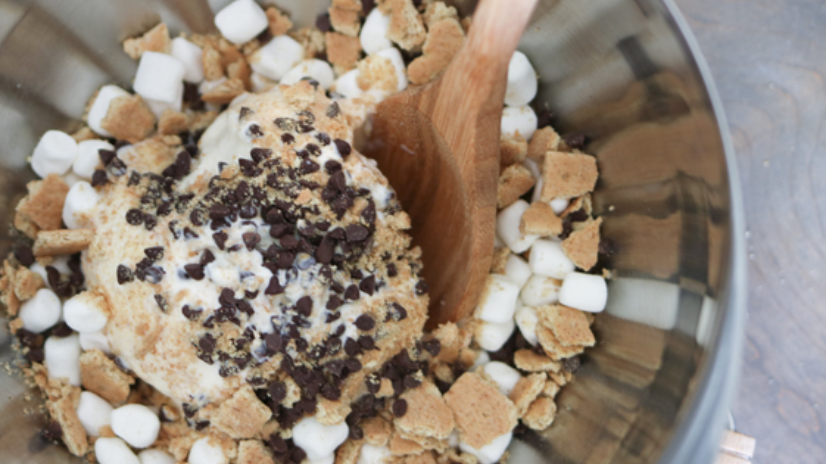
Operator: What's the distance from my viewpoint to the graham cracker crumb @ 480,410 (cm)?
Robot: 27.4 cm
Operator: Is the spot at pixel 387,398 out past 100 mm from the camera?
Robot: yes
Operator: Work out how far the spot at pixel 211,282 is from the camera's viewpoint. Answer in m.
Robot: 0.266 m
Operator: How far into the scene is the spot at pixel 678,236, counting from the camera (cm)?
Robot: 25.5 cm
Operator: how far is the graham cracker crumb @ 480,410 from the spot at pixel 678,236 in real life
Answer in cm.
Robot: 7.1 cm
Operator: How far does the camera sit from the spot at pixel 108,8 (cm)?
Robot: 28.1 cm
